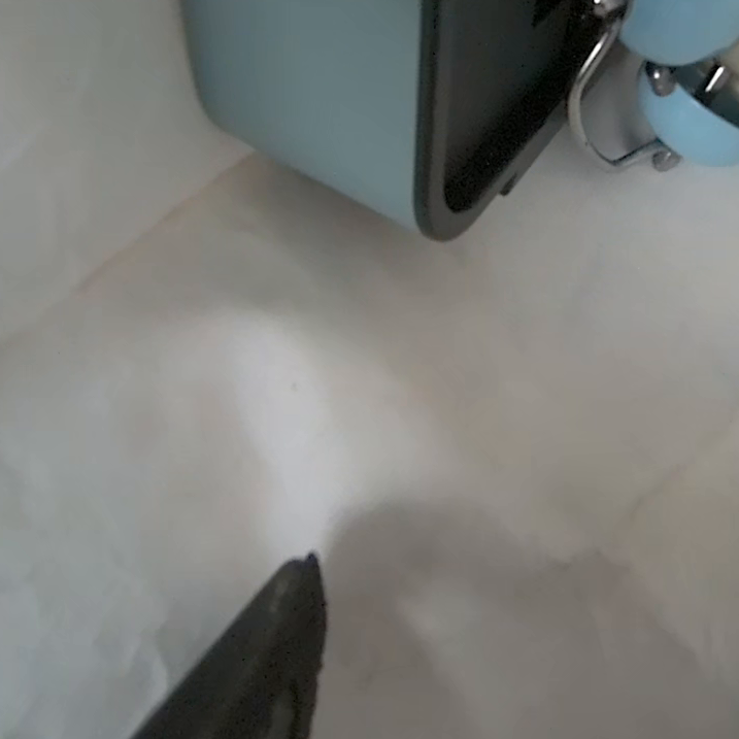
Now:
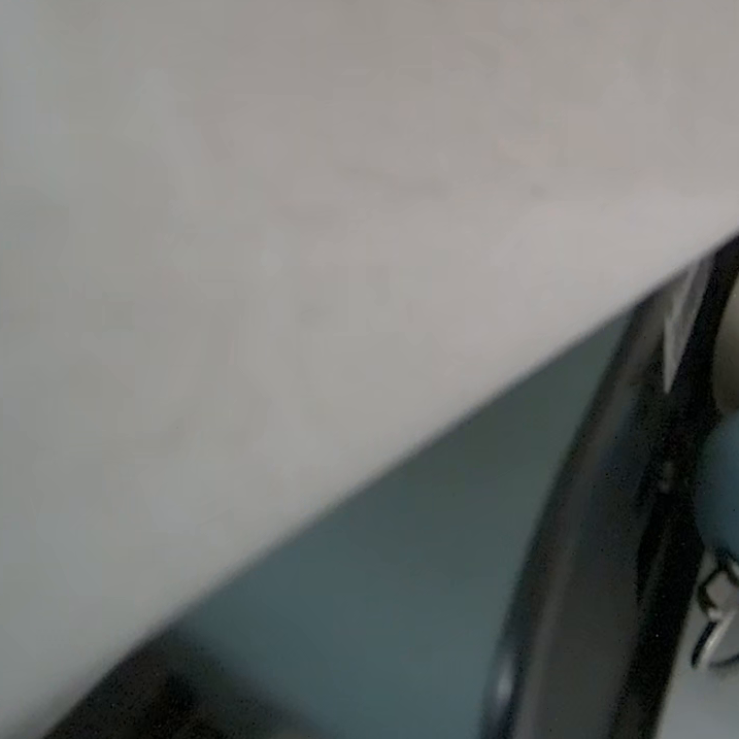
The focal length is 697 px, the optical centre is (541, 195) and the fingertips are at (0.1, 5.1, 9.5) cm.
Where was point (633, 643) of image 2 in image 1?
[533, 71]
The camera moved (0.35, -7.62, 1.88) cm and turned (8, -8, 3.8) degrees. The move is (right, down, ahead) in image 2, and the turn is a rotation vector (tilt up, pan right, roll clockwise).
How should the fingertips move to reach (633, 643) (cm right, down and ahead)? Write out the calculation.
Match in image 1: (533, 71)
Lens distortion: small, but non-square pixels can throw off triangulation
Depth ~ 10.9 cm
Right of the camera ~ 1.4 cm
Down from the camera ~ 6.5 cm
From the fingertips = (right, down, depth) - fingertips = (1.4, 6.5, 10.9) - (0.1, 5.1, 9.5) = (1.3, 1.4, 1.4) cm
Would closing now pinch that exact spot? no
